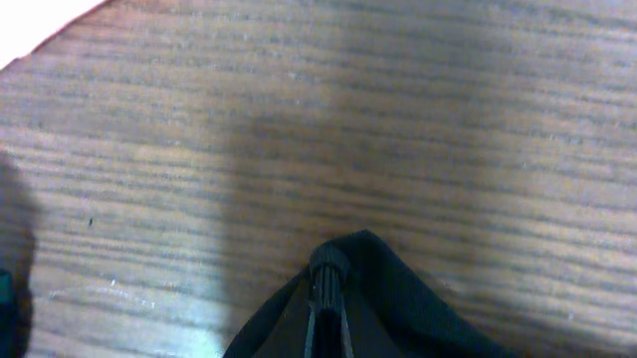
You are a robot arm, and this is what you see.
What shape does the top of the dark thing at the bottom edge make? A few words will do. A rough peak with sloping sides
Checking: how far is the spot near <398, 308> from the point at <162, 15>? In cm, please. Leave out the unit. 11.8
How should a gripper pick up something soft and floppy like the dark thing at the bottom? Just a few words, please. Pinch a raised fold gently
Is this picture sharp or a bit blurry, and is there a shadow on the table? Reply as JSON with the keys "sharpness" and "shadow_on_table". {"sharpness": "a bit blurry", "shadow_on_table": true}
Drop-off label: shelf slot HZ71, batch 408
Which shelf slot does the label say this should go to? The label says it should go to shelf slot HZ71.
